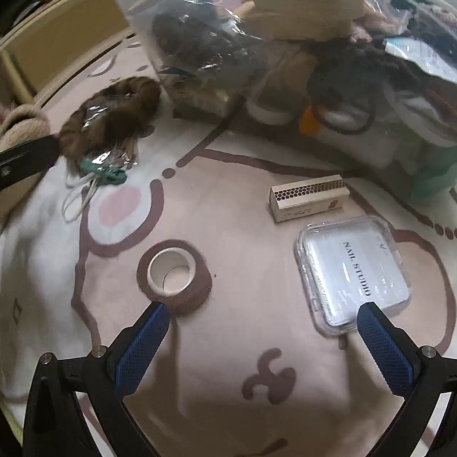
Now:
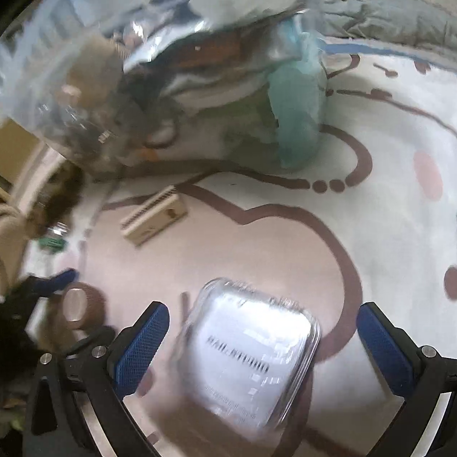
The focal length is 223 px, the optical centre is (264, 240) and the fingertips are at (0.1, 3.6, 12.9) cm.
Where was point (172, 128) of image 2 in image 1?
[357, 120]
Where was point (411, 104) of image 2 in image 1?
out of view
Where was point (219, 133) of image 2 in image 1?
[393, 150]
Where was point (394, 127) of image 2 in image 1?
out of view
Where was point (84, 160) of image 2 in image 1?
[183, 85]
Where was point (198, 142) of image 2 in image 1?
[371, 146]
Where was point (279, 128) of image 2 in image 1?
[440, 177]
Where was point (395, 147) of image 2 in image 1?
out of view
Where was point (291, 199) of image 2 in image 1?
[423, 233]
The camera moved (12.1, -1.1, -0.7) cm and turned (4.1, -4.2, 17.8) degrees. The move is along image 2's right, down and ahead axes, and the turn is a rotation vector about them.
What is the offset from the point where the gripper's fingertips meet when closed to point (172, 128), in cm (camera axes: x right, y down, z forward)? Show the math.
In image 1: (357, 120)
Lens distortion: too large to triangulate
Depth ≈ 14.0 cm
Right of the camera ≈ -6.9 cm
Down from the camera ≈ -8.3 cm
Offset = (right, down, depth) − fingertips = (-6.9, -8.3, 14.0) − (0.1, 3.6, 12.9) = (-7.0, -11.9, 1.1) cm
Between the fingers? no
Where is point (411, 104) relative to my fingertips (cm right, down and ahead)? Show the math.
In image 1: out of view, so can't triangulate
Depth ≈ 16.3 cm
Right of the camera ≈ 15.4 cm
Down from the camera ≈ -14.2 cm
Offset = (right, down, depth) − fingertips = (15.4, -14.2, 16.3) − (0.1, 3.6, 12.9) = (15.3, -17.8, 3.4) cm
Between the fingers? no
